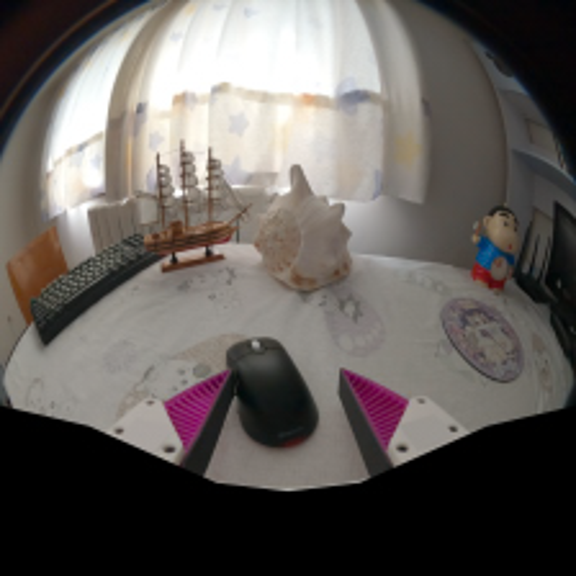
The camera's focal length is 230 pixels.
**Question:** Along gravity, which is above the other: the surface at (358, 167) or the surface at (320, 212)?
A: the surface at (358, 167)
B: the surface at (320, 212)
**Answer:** A

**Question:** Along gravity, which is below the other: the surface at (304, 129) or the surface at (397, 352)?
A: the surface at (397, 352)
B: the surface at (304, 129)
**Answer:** A

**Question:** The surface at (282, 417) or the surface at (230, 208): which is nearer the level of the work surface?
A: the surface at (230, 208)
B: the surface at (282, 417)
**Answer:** B

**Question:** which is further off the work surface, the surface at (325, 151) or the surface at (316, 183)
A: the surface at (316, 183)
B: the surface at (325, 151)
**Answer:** B

